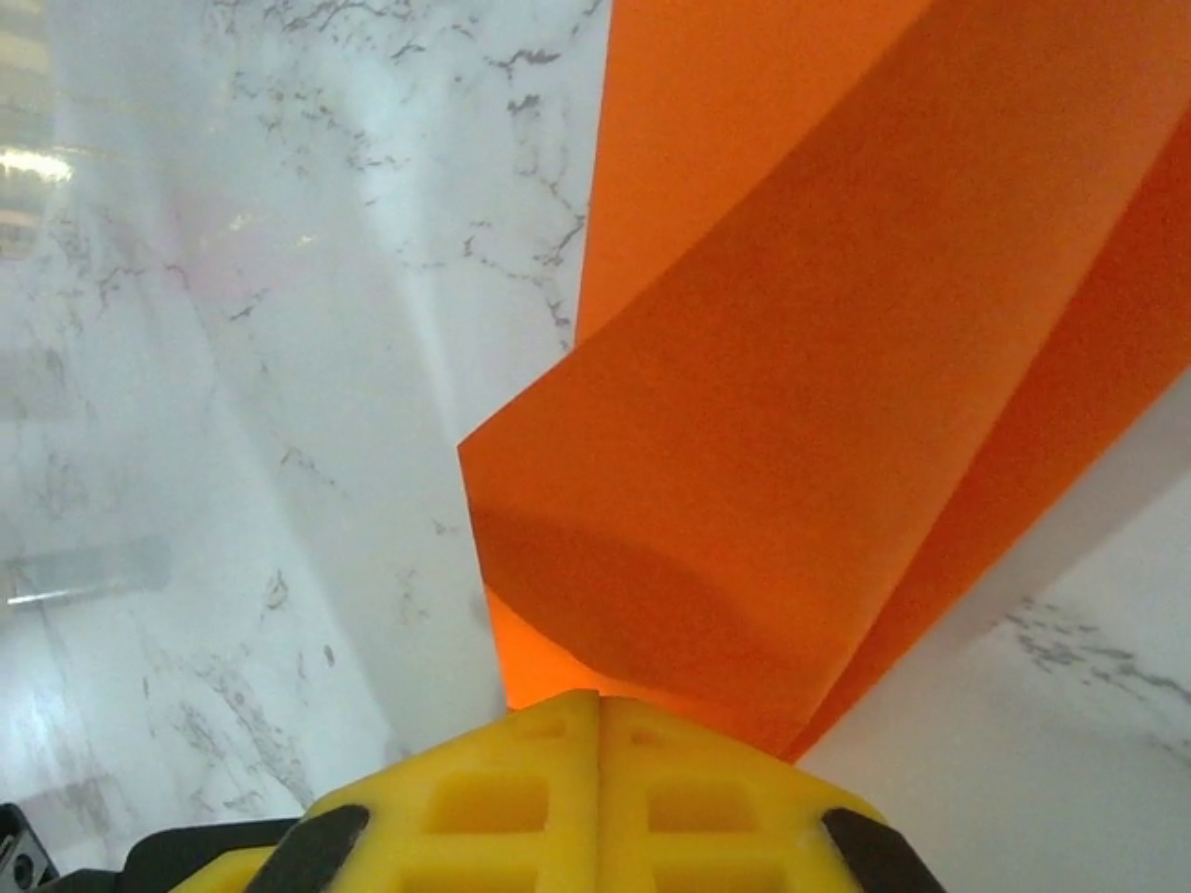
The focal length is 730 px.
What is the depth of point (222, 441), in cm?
19.7
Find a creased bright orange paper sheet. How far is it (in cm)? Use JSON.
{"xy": [866, 358], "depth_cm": 7.9}
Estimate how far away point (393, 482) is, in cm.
14.7
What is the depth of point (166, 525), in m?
0.230
